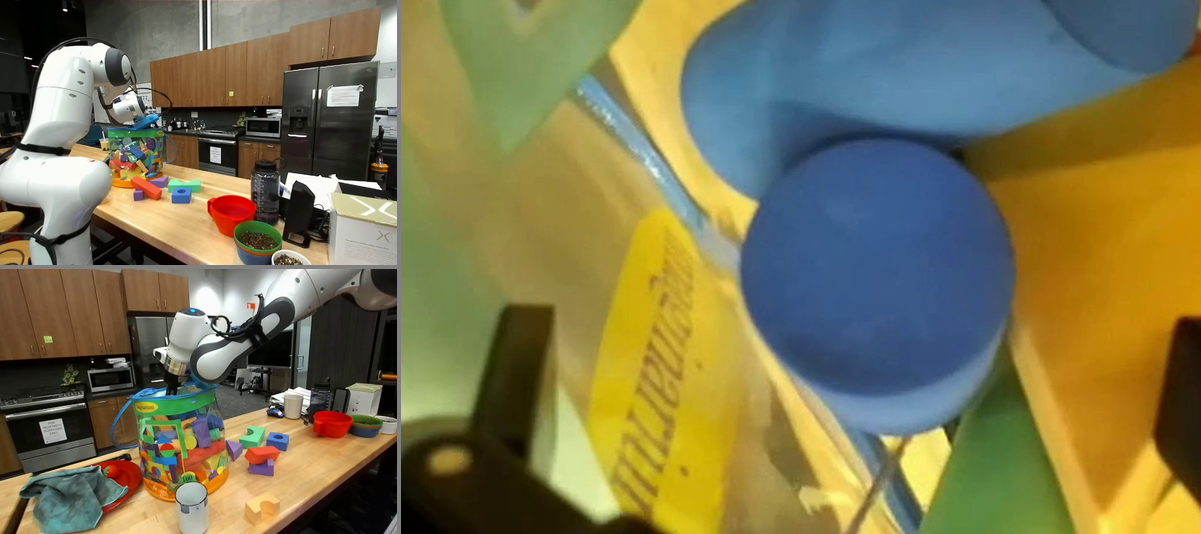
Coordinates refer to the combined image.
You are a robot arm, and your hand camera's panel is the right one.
farthest of the tilted cylinder at (x=928, y=5) and the orange wedge at (x=1157, y=232) ... the orange wedge
the blue cylinder at (x=874, y=271) est. width ... 1.7 in
